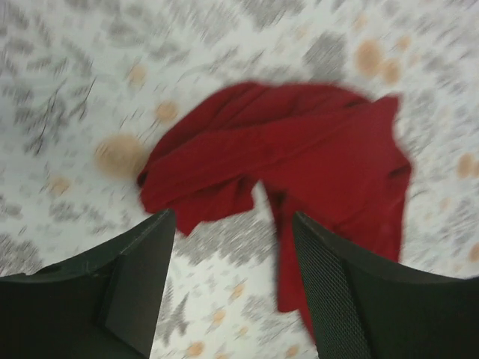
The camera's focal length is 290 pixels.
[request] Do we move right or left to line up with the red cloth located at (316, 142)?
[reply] right
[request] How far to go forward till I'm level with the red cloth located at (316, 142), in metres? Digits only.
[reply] 0.098
